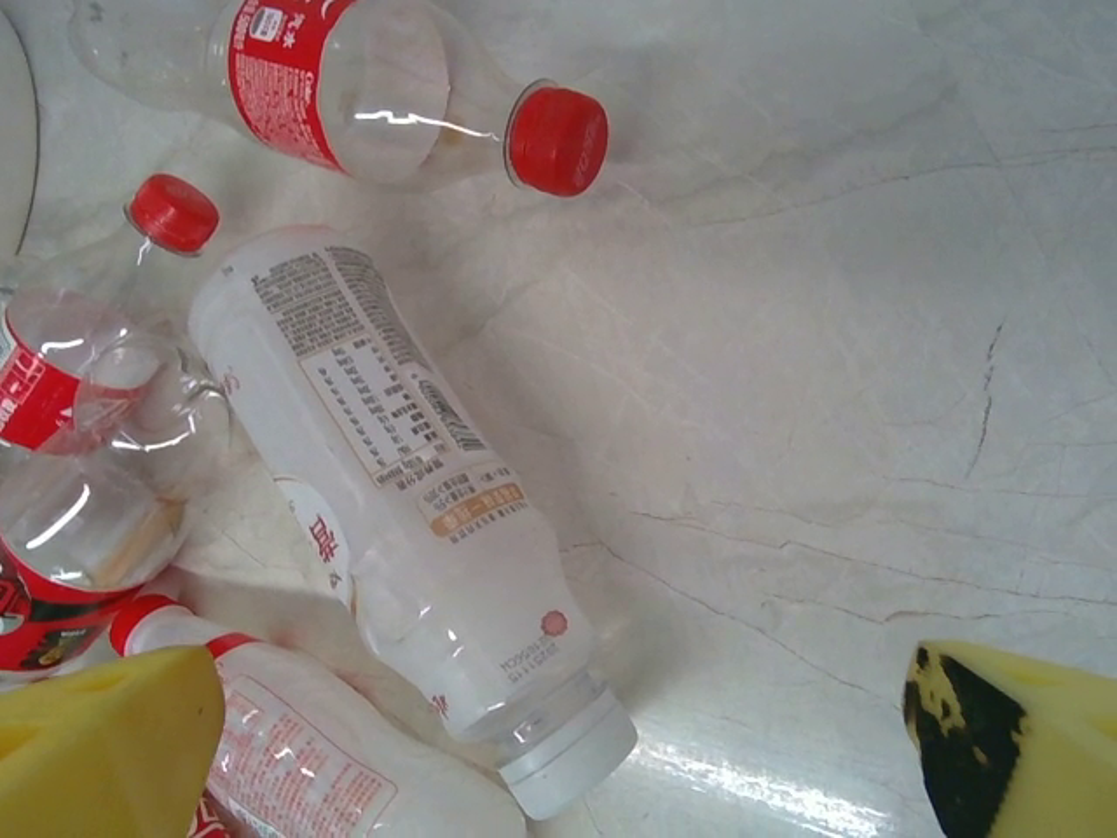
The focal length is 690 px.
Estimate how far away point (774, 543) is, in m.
0.211
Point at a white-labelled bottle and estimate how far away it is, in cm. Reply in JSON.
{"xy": [431, 542], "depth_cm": 19.1}
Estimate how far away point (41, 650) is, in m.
0.289
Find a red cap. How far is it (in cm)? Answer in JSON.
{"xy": [561, 126], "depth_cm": 19.5}
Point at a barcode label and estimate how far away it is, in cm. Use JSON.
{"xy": [463, 435], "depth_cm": 21.4}
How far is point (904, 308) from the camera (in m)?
0.197
